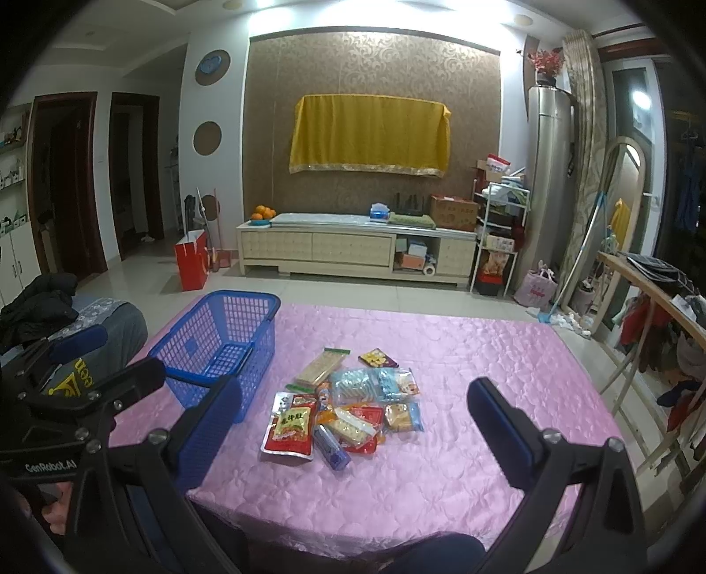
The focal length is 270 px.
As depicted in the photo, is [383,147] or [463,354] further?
[383,147]

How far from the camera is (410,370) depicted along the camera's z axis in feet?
1.531

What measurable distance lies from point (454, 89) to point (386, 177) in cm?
88.7

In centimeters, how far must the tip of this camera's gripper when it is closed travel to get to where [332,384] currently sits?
33.0

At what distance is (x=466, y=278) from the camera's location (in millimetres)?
1771

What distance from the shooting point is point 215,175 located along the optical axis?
5.827 ft

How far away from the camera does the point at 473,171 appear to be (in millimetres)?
1694

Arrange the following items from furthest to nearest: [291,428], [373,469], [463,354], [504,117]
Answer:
1. [504,117]
2. [463,354]
3. [291,428]
4. [373,469]

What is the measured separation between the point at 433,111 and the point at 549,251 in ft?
4.164

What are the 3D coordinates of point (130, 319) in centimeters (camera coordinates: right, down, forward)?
(-73.9, 6.3, 65.9)

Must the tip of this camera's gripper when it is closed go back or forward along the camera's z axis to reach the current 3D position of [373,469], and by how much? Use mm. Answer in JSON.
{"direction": "forward", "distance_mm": 194}

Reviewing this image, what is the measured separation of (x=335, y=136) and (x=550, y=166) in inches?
58.22

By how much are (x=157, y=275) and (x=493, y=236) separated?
2556 mm

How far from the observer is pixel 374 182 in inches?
71.23

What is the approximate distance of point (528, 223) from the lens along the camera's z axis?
1526 mm

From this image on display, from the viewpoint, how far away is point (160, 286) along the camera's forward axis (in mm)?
1632

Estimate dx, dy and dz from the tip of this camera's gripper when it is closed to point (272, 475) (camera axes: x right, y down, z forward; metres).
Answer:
(-0.114, 0.204, 0.171)

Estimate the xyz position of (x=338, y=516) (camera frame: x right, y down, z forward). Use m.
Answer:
(-0.021, 0.270, 0.255)

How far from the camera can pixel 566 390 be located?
1.419 feet

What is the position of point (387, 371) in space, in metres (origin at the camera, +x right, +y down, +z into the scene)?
(0.057, 0.127, 0.460)

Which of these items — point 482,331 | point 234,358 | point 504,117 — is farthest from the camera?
point 504,117

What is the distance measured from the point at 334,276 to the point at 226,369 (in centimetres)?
142.9

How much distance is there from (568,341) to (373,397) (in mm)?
1540

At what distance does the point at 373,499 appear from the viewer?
0.281 metres

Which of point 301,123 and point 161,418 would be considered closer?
point 161,418

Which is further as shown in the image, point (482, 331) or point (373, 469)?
point (482, 331)

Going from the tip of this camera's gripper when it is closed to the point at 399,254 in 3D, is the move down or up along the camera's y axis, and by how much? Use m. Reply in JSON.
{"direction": "up", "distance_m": 0.337}
